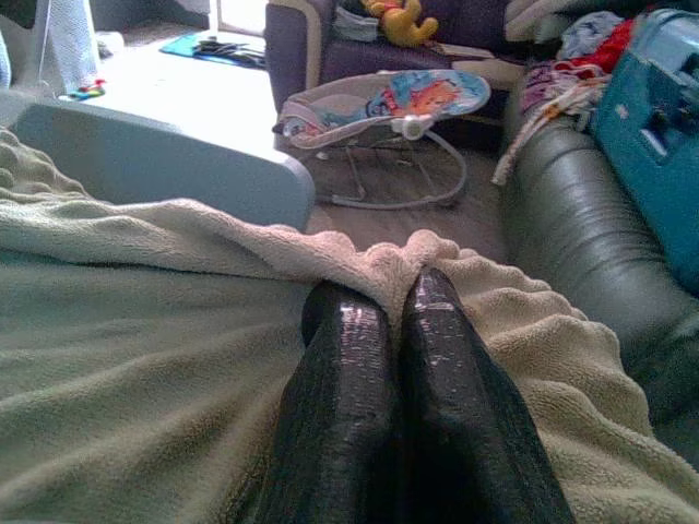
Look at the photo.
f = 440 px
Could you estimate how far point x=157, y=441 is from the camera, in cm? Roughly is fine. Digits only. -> 8
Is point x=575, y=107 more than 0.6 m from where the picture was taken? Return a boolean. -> True
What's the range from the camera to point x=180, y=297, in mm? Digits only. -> 109
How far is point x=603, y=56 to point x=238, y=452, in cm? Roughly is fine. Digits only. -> 133
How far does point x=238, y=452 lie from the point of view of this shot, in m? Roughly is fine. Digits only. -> 0.08
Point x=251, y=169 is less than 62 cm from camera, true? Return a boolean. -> True
